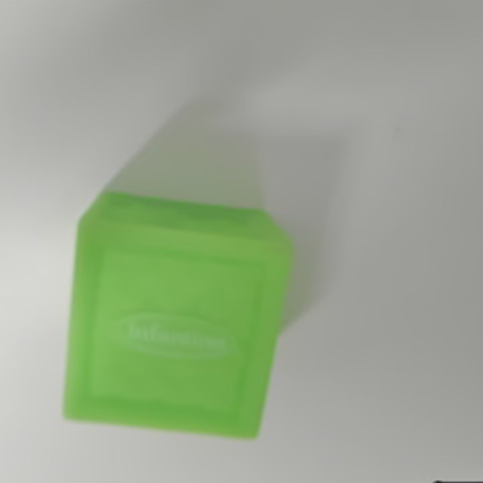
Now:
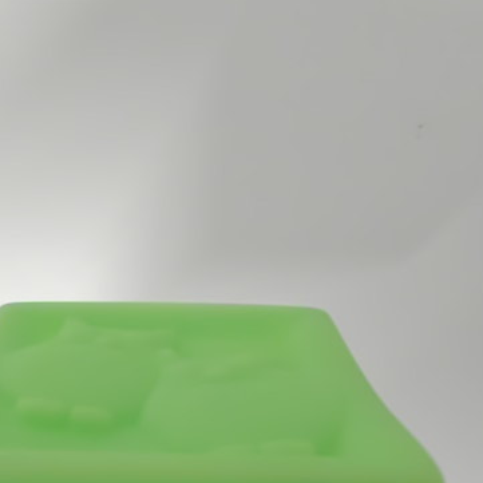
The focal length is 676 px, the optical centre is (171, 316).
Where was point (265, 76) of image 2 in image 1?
[278, 79]
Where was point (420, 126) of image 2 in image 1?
[402, 135]
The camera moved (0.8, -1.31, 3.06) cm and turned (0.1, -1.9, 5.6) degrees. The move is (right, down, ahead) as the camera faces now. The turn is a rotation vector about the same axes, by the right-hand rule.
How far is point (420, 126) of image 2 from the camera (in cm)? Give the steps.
Same point in image 1: (402, 135)
Lens distortion: small
With the camera's turn undone = (402, 135) rotated by (-0.1, 1.9, -5.6) degrees = (408, 111)
Disparity in y = 111 - 126 = -15 px
Pixels from centre = 111 - 316 = -205 px
Depth = (focal length * move down - pixels from centre * move ahead) / disparity = (676 * (-1.31) - (-205) * 3.06) / (-15) = (-885.56 - (-627.3)) / (-15) = -258.26 / (-15) = 17.2 cm
